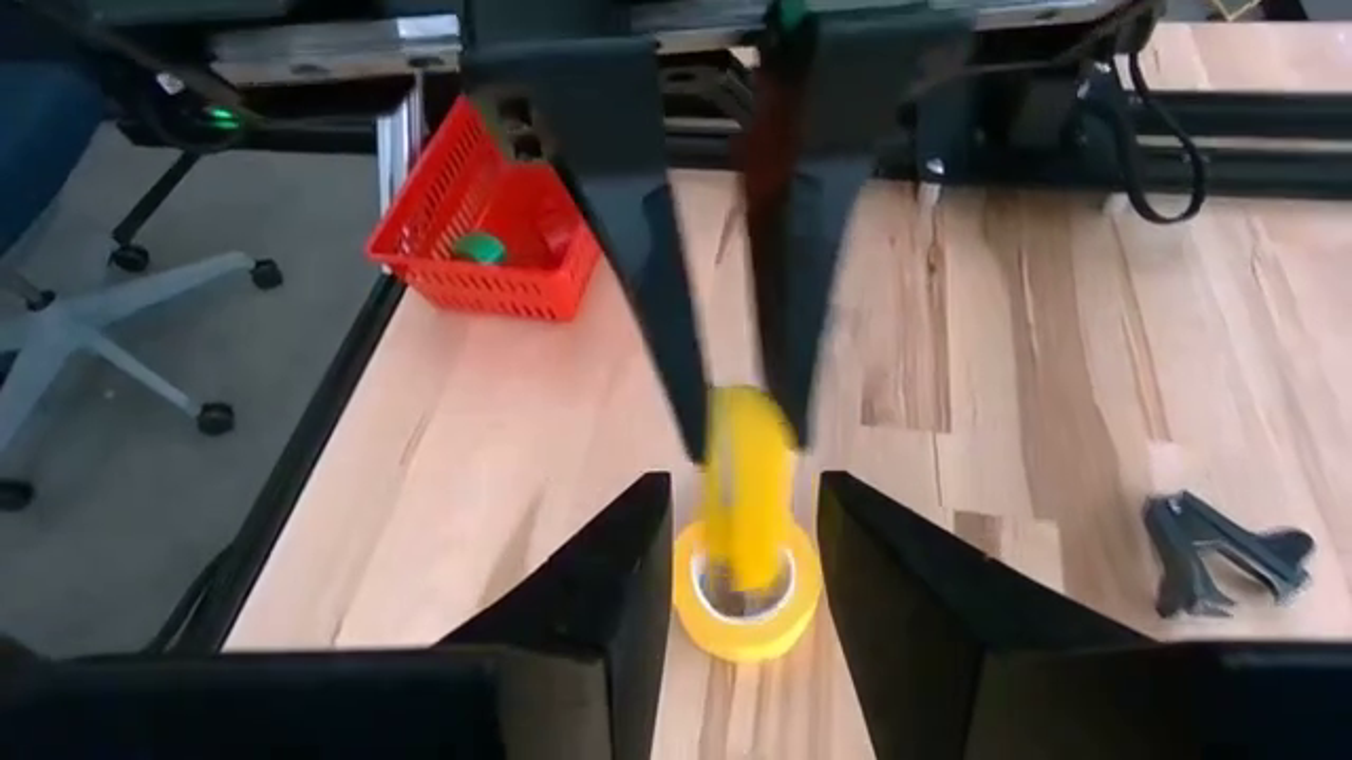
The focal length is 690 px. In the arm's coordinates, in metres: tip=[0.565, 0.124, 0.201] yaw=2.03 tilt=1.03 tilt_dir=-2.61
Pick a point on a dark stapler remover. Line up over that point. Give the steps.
Dark stapler remover: at (1226, 545)
Where the gripper would land: (759, 546)
Gap right in the image ≈ 0.187 m
Gap up in the image ≈ 0.065 m
Image right, in the arm's axes = (cos(yaw), sin(yaw)) = (cos(2.03), sin(2.03)) = (-0.443, 0.896)
Image up, in the arm's axes = (-sin(yaw), cos(yaw)) = (-0.896, -0.443)
Move = gap right × image right + gap up × image up = 0.187 × (-0.443, 0.896) + 0.065 × (-0.896, -0.443) = (-0.141, 0.139) m
Goal = tip + move = (0.565, 0.124) + (-0.141, 0.139) = (0.424, 0.263) m
Distance to move = √((-0.141)² + 0.139²) = 0.198 m
Lined up to begin with (within 0.02 m)? 0.198 ≥ 0.02, so no
